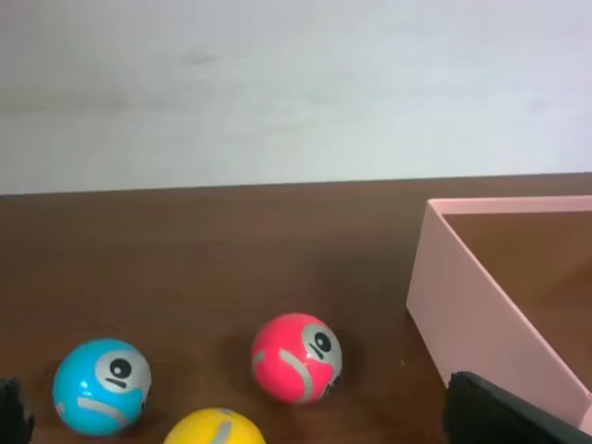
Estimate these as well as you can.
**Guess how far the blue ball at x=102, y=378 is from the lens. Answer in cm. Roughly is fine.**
25 cm

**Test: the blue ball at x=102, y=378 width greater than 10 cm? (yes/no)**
no

